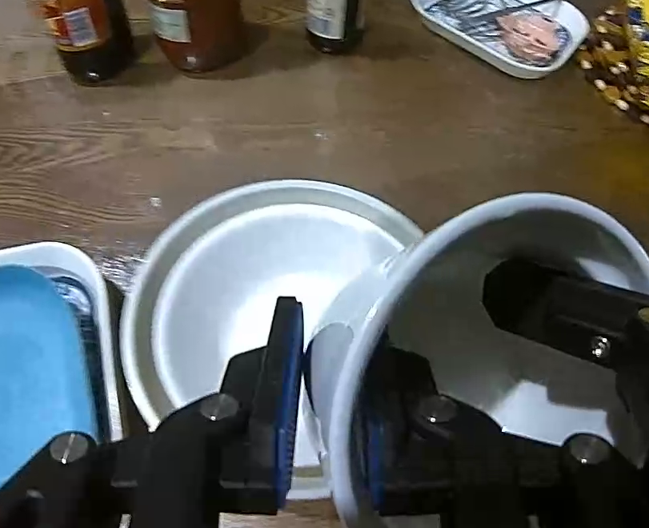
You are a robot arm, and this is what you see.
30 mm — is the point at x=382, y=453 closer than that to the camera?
no

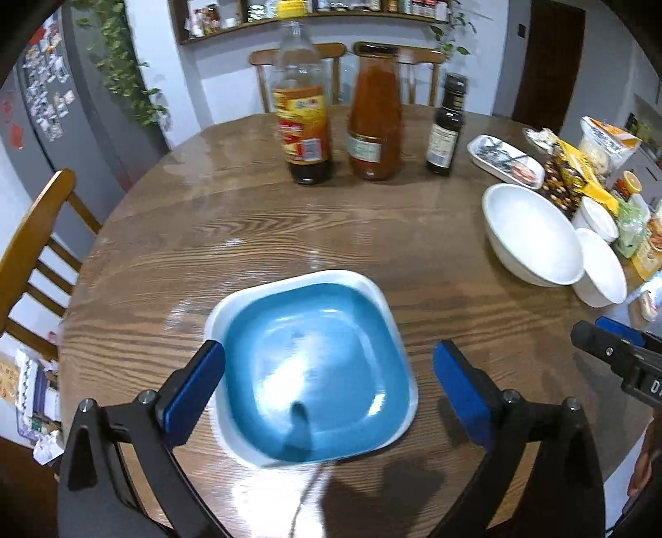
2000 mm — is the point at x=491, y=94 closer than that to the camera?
yes

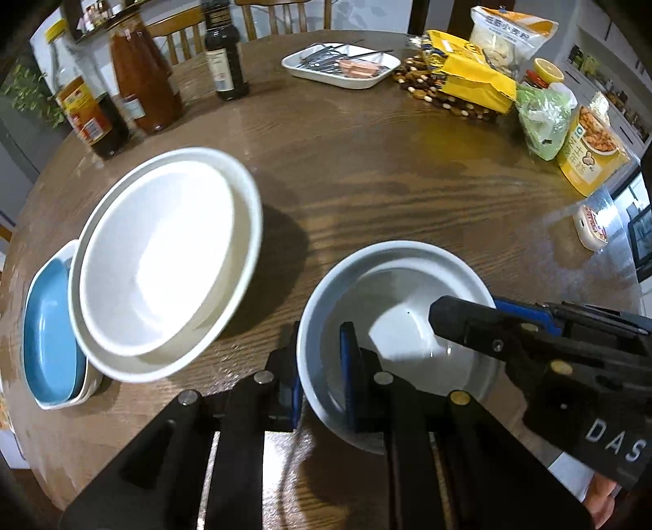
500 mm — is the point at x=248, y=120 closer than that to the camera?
yes

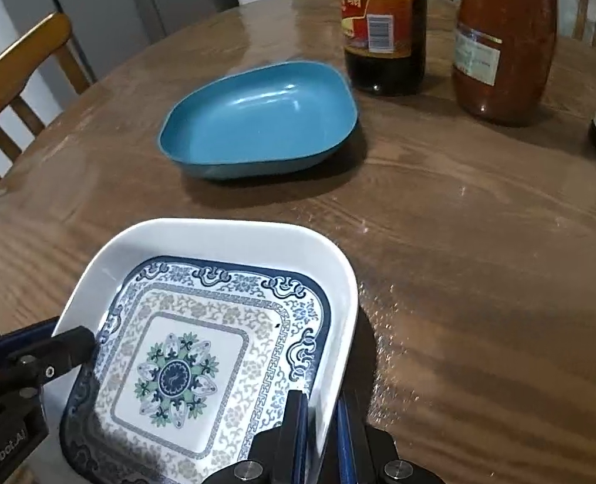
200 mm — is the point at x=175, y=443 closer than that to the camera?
yes

